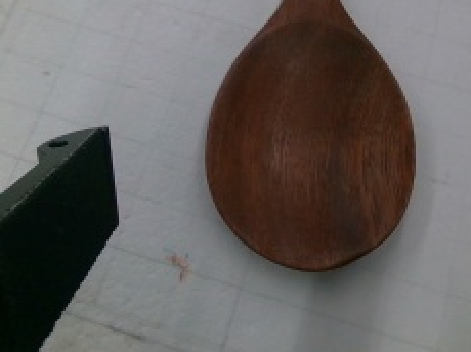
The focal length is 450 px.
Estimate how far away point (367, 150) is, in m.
0.159
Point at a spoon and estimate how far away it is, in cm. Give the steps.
Pixel: (310, 125)
Endpoints: (213, 107), (377, 54)
Apparent size = sqrt((377 - 213)**2 + (107 - 54)**2) = 172 px
Physical size ~ 6.4 cm
Depth = focal length * physical size / apparent size = 450 * 6.4 / 172 = 16.7 cm
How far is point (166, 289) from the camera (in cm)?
15.6
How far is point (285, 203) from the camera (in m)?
0.154
